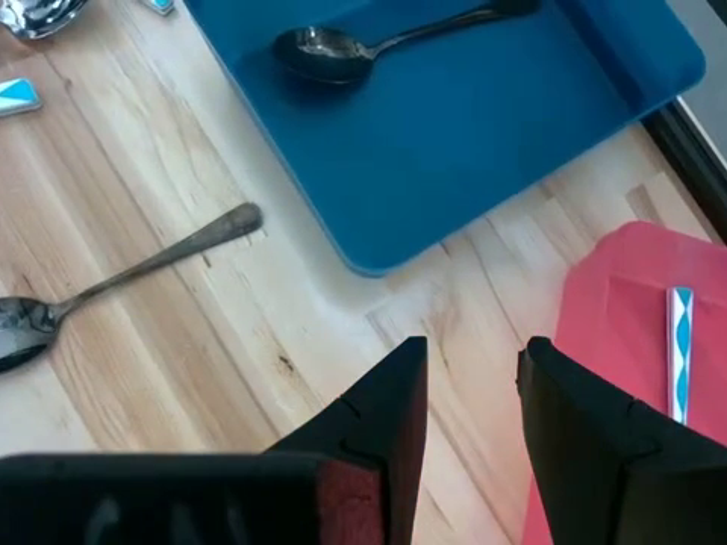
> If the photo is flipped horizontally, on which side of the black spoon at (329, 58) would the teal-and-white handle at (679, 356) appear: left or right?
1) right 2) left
2
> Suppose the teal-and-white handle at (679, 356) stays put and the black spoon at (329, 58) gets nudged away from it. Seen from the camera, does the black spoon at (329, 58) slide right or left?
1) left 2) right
1
